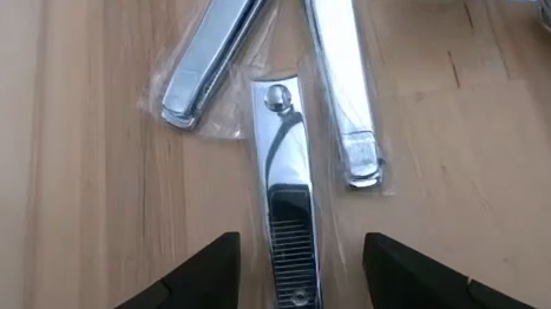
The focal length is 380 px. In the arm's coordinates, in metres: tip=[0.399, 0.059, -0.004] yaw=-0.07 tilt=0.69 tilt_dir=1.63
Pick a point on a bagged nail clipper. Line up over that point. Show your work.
Bagged nail clipper: at (288, 236)
Where the gripper would land: (305, 252)
Gap right in the picture: about -0.004 m
Gap up in the picture: about 0.004 m
Picture right, in the arm's axes = (cos(yaw), sin(yaw)) = (cos(-0.07), sin(-0.07)) = (0.998, -0.070)
Picture up, in the arm's axes = (-sin(yaw), cos(yaw)) = (0.070, 0.998)
Move = gap right * picture right + gap up * picture up = -0.004 * (0.998, -0.070) + 0.004 * (0.070, 0.998) = (-0.004, 0.004) m
Goal = tip + move = (0.399, 0.059) + (-0.004, 0.004) = (0.395, 0.063) m
Distance to move = sqrt((-0.004)^2 + 0.004^2) = 0.006 m
Lined up already (within 0.02 m)? 0.006 < 0.02, so yes
